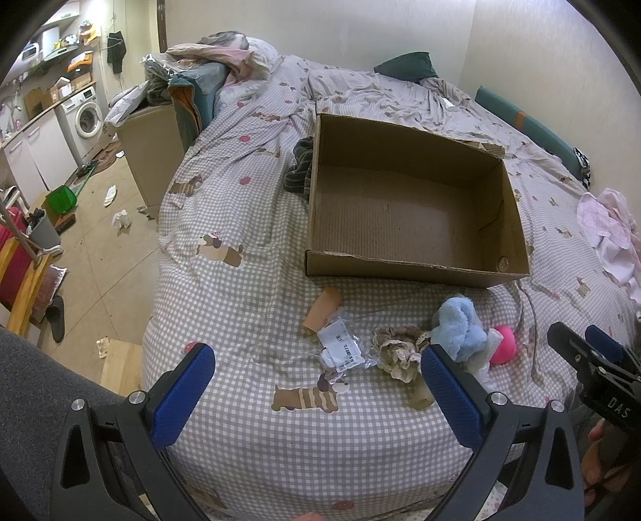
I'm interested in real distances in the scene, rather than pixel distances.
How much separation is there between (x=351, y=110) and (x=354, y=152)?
46.6 centimetres

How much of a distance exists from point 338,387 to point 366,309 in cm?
9.3

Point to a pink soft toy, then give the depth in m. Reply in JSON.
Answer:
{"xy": [504, 349], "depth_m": 0.223}

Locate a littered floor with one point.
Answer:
(100,225)

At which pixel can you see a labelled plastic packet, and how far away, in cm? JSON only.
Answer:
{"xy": [341, 351], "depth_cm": 23.9}

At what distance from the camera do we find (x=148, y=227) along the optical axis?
3.236 ft

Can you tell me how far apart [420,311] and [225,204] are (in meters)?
0.318

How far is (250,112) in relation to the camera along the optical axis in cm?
51.1

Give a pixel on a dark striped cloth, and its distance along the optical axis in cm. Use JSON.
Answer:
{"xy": [301, 168], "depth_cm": 36.8}

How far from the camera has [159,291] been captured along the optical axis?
11.39 inches

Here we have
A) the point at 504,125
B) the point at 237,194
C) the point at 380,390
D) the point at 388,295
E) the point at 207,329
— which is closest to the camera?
the point at 380,390

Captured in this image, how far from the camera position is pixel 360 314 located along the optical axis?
0.267m

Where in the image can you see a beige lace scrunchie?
(397, 349)

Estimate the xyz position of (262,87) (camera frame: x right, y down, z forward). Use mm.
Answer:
(-156, -521, 537)

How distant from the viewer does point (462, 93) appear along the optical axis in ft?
3.542

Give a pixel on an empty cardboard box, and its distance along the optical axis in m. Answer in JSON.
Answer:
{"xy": [413, 265], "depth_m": 0.223}

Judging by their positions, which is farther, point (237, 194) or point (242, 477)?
point (237, 194)

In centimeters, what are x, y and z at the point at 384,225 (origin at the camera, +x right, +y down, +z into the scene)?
(9.5, -6.8, 33.8)

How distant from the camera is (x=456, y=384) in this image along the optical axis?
0.073 m

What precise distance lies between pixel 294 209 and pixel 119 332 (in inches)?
34.65

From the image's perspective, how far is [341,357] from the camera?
234 mm

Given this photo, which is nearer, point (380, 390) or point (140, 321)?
point (380, 390)

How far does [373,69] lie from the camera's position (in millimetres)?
1172
